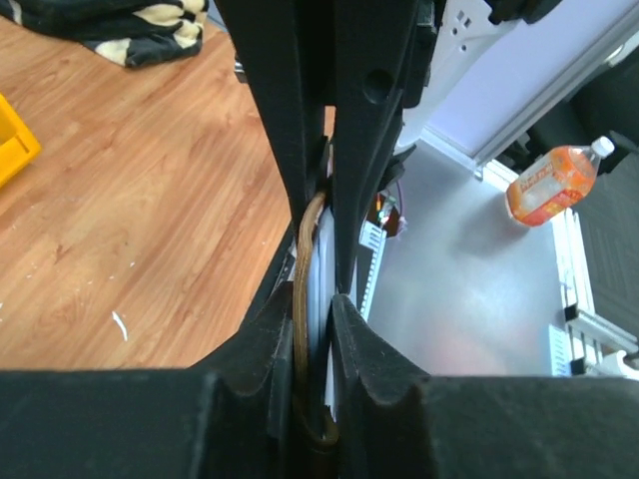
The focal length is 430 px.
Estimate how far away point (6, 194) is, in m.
0.451
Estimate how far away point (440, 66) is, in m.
0.441
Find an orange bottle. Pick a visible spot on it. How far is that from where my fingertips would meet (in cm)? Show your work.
Where the fingertips would meet: pixel (317, 297), depth ≈ 14.9 cm
Orange bottle: pixel (553, 184), depth ≈ 77.6 cm
Forward = object depth - fingertip depth = 77.6 - 14.9 = 62.7 cm
Right of the fingertips ≈ 42.6 cm
Down from the fingertips ≈ -12.7 cm
Straight-line distance = sqrt(forward^2 + right^2 + down^2) = sqrt(62.7^2 + 42.6^2 + (-12.7)^2) = 76.9 cm
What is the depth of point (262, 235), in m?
0.572
